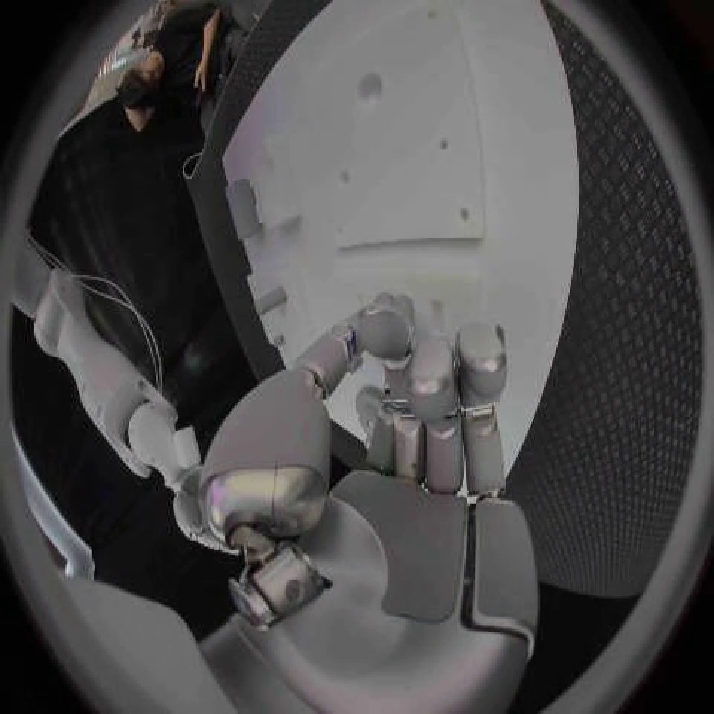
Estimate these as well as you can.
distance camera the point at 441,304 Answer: approximately 12.0 cm
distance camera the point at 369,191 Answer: approximately 11.5 cm
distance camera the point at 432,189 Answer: approximately 9.3 cm
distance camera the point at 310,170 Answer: approximately 13.8 cm
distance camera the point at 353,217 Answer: approximately 13.1 cm
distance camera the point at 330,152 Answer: approximately 11.9 cm
